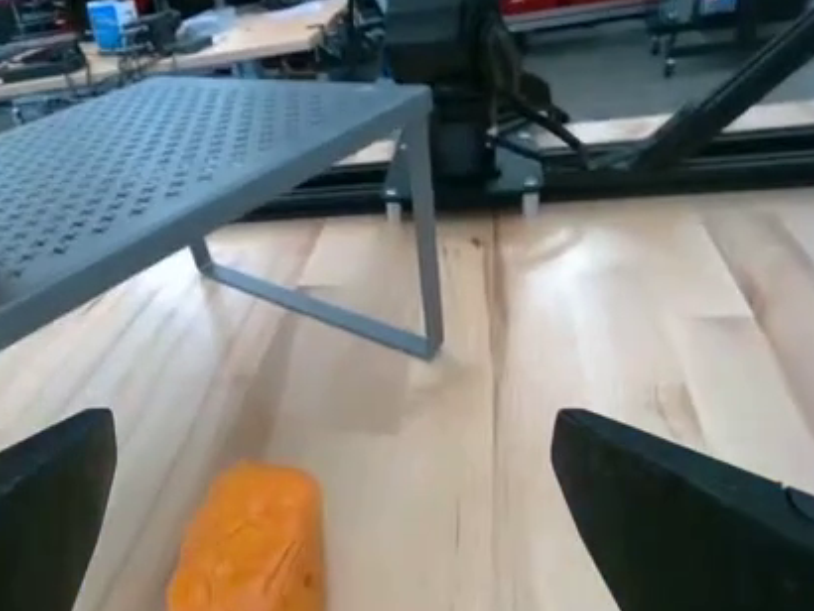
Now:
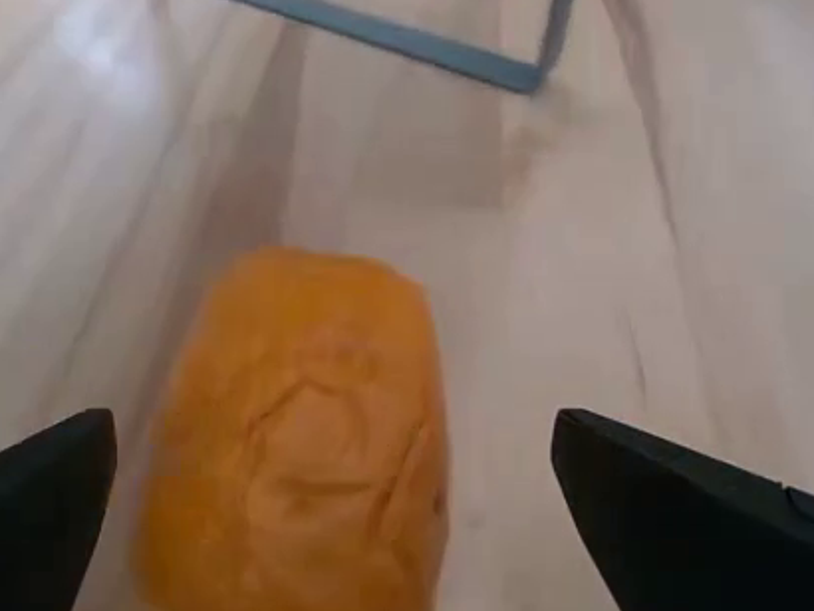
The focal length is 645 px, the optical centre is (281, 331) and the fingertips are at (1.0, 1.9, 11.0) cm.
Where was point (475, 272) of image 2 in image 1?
[374, 472]
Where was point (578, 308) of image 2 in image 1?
[430, 496]
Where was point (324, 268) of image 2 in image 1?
[268, 472]
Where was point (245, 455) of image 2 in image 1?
[215, 557]
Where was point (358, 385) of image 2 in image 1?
[269, 526]
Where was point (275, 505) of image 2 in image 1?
[224, 579]
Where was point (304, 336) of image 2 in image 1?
[251, 503]
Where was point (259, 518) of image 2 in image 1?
[217, 585]
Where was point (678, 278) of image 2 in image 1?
[491, 480]
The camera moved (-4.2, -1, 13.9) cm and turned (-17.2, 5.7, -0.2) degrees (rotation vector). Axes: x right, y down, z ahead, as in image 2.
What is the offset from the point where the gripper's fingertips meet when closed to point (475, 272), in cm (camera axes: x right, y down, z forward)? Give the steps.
Match in image 1: (374, 472)
Lens distortion: small
With the camera's turn undone = (374, 472) rotated by (17.2, -5.7, 0.2) degrees = (307, 276)
Parallax in x = 307 - 475 = -168 px
Pixels from centre = 307 - 281 = 26 px
Depth = (focal length × move right - pixels from centre × move ahead) / parallax = (645 × (-4.2) - 26 × 13.9) / (-168) = (-2709 - 361.4) / (-168) = -3070.4 / (-168) = 18.3 cm
Right of the camera = (x - centre x) × depth / focal length = (475 - 281) × 18.3 / 645 = 5.5 cm
Down from the camera = (y - centre y) × depth / focal length = (272 - 331) × 18.3 / 645 = -1.7 cm
From the fingertips = (right, down, depth) - fingertips = (5.5, -1.7, 18.3) - (1.0, 1.9, 11.0) = (4.5, -3.6, 7.3) cm
If I closed now, would that point be between the fingertips? no
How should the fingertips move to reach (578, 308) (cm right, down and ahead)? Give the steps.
Match in image 1: (430, 496)
Lens distortion: small
With the camera's turn undone = (430, 496) rotated by (17.2, -5.7, 0.2) degrees = (360, 298)
Parallax in x = 360 - 578 = -218 px
Pixels from centre = 360 - 281 = 79 px
Depth = (focal length × move right - pixels from centre × move ahead) / parallax = (645 × (-4.2) - 79 × 13.9) / (-218) = (-2709 - 1098.1) / (-218) = -3807.1 / (-218) = 17.5 cm
Right of the camera = (x - centre x) × depth / focal length = (578 - 281) × 17.5 / 645 = 8.1 cm
Down from the camera = (y - centre y) × depth / focal length = (308 - 331) × 17.5 / 645 = -0.6 cm
From the fingertips = (right, down, depth) - fingertips = (8.1, -0.6, 17.5) - (1.0, 1.9, 11.0) = (7.1, -2.5, 6.5) cm
If I closed now, would that point be between the fingertips? no
